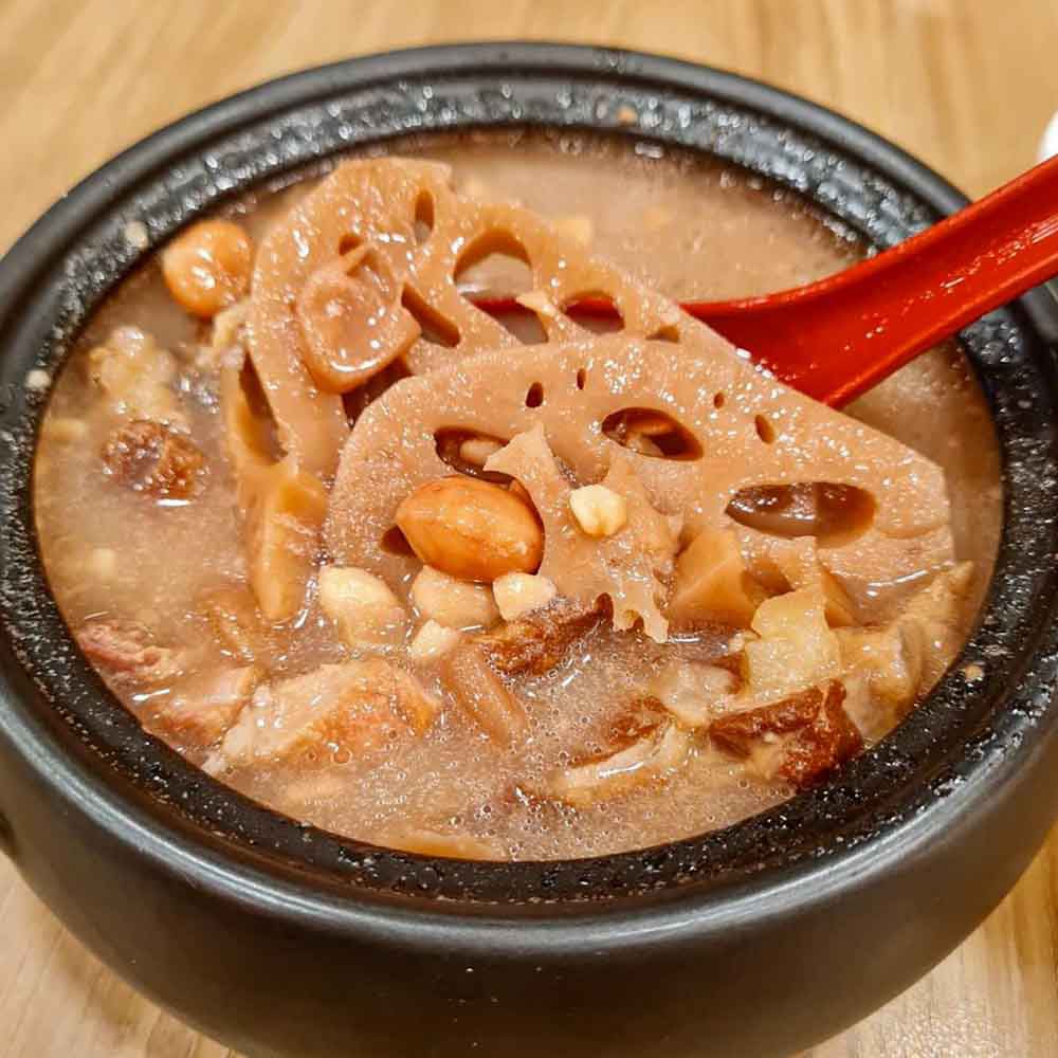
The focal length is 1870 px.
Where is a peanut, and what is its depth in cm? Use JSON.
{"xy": [471, 529], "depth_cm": 22.0}
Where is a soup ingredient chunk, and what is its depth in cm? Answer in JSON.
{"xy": [329, 714], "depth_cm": 21.5}
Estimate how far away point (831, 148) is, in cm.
27.0
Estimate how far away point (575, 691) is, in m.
0.22
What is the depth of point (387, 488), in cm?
23.1
